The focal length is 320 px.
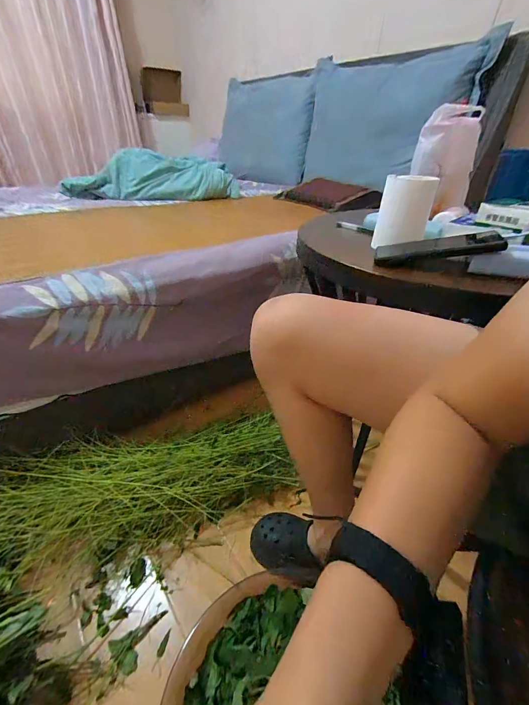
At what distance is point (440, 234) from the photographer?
58.0 cm

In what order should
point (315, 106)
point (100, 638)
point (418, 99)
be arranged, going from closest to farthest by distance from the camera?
point (100, 638)
point (418, 99)
point (315, 106)

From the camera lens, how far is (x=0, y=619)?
46.7 cm

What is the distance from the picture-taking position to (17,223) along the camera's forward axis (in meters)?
1.329

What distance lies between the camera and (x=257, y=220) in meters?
1.679

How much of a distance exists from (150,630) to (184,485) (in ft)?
0.841

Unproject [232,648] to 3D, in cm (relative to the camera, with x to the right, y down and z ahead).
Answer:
(-4.9, 44.2, 45.0)

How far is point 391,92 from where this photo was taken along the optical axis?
151.3 centimetres

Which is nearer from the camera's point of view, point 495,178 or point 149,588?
point 149,588

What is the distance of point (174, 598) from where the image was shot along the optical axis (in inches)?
23.53

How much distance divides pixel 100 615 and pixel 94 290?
0.645 m

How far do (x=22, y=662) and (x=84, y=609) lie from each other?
0.104 m

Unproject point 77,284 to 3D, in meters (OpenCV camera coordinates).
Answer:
(-0.406, -0.143, 0.692)

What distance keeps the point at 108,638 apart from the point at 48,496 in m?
0.287

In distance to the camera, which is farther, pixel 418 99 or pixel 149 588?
pixel 418 99

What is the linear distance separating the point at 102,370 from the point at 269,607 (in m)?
0.620

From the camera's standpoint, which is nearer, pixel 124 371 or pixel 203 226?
pixel 124 371

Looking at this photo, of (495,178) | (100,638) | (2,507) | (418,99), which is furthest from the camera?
(418,99)

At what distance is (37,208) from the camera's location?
134.0 centimetres

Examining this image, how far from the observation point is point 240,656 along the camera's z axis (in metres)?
0.438

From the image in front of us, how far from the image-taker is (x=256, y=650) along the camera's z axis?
1.449 feet

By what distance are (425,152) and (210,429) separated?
0.792 m

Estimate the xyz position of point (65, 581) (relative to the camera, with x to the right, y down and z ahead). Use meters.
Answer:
(-0.393, 0.452, 0.599)
